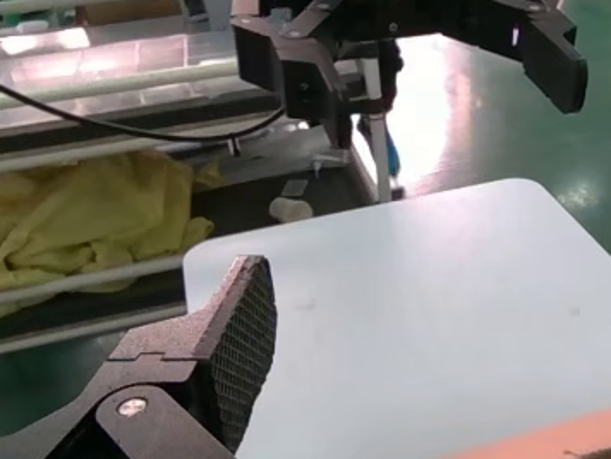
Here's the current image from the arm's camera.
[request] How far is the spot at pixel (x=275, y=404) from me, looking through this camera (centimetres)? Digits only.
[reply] 84
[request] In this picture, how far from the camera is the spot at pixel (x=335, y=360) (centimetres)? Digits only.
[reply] 89
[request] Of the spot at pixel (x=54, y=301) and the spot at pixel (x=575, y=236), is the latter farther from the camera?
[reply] no
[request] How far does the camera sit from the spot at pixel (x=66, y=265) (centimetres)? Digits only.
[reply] 149
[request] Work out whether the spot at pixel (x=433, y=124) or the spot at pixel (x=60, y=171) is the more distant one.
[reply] spot at pixel (x=433, y=124)
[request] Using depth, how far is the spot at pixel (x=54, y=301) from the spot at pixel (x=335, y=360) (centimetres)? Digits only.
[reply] 79
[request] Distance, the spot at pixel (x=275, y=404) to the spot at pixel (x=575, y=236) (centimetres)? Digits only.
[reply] 49
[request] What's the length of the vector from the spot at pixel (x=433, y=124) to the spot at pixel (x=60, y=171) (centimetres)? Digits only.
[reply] 164
